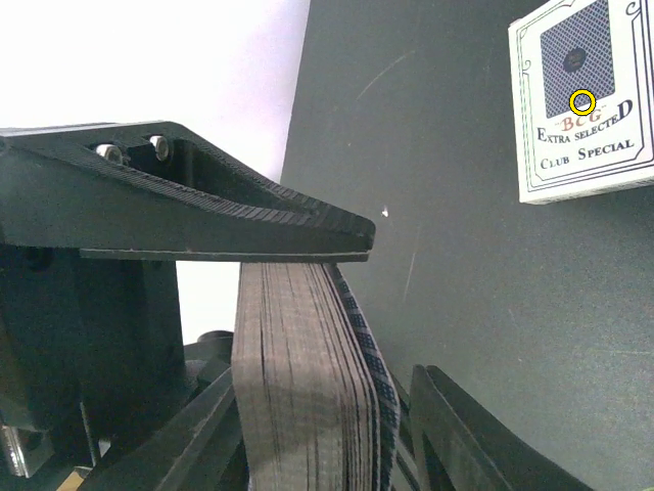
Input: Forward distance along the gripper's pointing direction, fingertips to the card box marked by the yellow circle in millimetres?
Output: The card box marked by the yellow circle: 103 millimeters.
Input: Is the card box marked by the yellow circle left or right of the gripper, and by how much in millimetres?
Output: That's 103 millimeters right.
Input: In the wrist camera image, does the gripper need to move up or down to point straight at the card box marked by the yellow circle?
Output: Head up to aim at the card box marked by the yellow circle.
